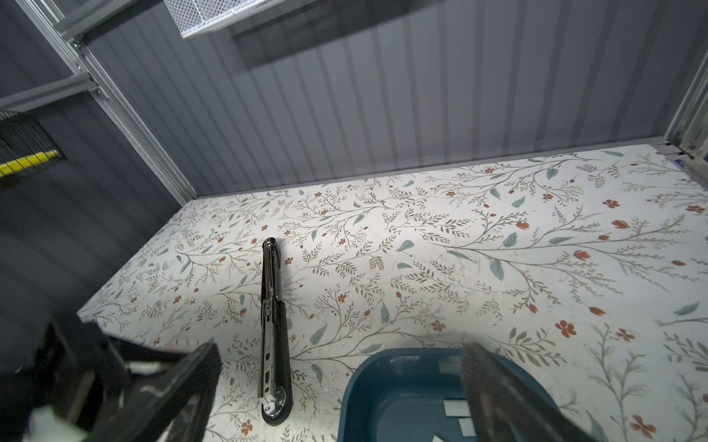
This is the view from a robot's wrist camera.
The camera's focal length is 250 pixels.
From the camera's point of view, how much farther is the spot at column 104, row 302 than the spot at column 607, row 60?
=> Something like 16.1 centimetres.
What's the distance between the spot at column 479, row 267 and the spot at column 607, row 60?
=> I'd say 38.4 centimetres.
the depth at the spot at column 629, row 193?
=> Somewhere near 35.7 centimetres.
Is the separation between the spot at column 479, row 267 and the camera under 60 centimetres? Write 1 for yes and 0 for no.
=> 1
Could you estimate how far the spot at column 603, row 264 is from the camera?
=> Looks like 30.0 centimetres.
is the spot at column 345, row 217 closer than 80 centimetres to the camera
Write 1 for yes and 0 for no.
=> 1
Estimate the real-world distance between the spot at column 520, row 21 and the spot at column 603, row 264.
=> Straight line: 35.8 centimetres.
Estimate the distance that separates the spot at column 345, row 217 and the spot at column 104, row 302.
=> About 56.9 centimetres apart.
